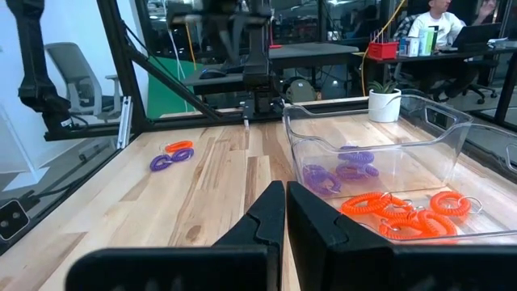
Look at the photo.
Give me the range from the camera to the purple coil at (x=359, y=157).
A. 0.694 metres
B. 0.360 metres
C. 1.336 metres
B.
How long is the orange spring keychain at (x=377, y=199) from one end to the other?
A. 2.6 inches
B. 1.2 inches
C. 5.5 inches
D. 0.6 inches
A.
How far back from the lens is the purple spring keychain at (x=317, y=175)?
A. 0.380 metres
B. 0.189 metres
A.
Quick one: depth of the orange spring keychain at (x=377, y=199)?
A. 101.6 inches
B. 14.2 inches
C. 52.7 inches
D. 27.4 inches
B.
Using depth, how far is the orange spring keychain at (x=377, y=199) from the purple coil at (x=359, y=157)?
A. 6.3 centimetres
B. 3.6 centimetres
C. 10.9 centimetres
A.
